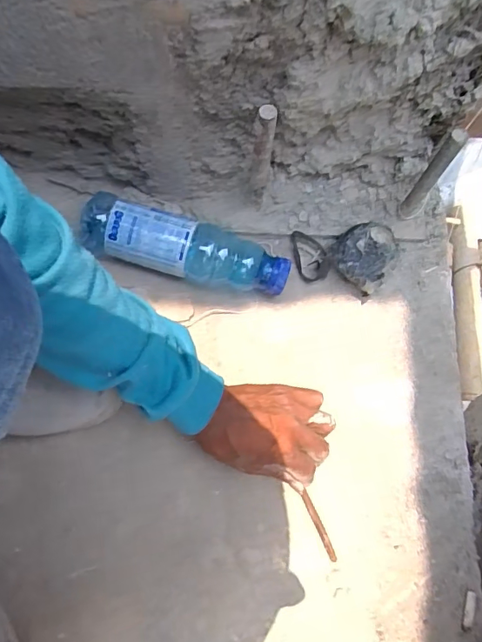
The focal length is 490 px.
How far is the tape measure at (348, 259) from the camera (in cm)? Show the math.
Opposite edges: (292, 252), (397, 252)
Physical size ≈ 11.4 cm
Apparent size = 397 − 292 = 105 px
Distance from the camera = focal length × physical size / apparent size = 490 × 11.4 / 105 = 53.2 cm
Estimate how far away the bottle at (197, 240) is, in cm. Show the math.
Opposite edges: (81, 216), (287, 280)
Physical size ≈ 23.0 cm
Apparent size = √((287 − 81)² + (280 − 216)²) = 216 px
Distance from the camera = focal length × physical size / apparent size = 490 × 23.0 / 216 = 52.2 cm
